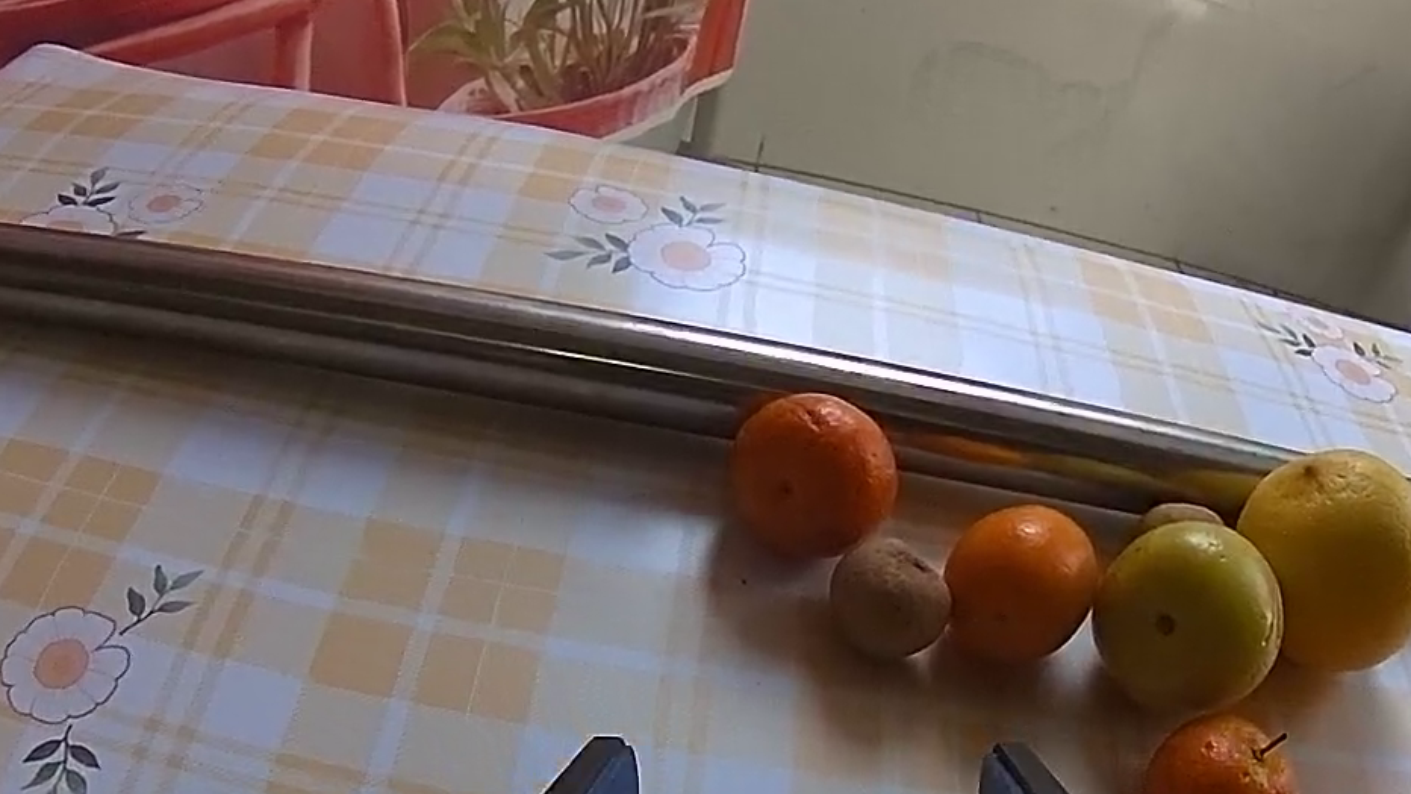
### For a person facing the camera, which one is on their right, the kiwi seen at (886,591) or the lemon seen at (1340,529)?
The kiwi.

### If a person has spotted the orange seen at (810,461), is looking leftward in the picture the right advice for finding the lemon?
No.

